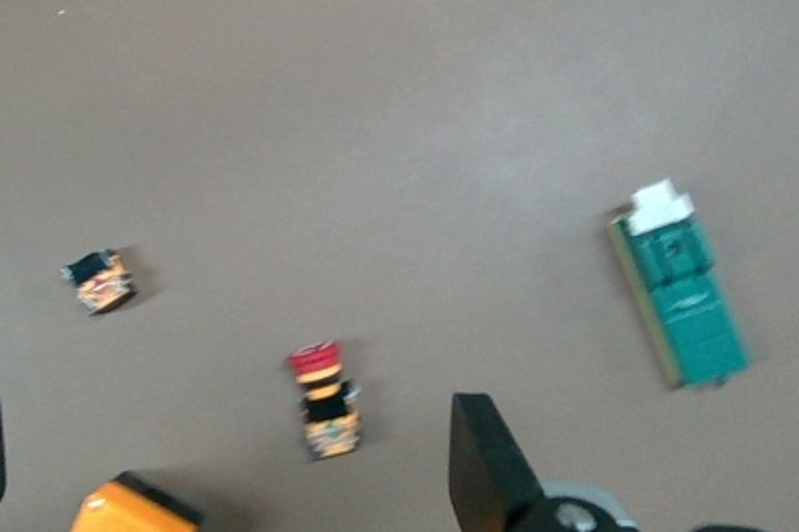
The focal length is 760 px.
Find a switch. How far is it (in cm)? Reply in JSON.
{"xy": [678, 289], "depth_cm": 50.8}
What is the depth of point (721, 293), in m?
0.534
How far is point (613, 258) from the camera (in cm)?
54.8
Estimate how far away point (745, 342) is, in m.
0.527
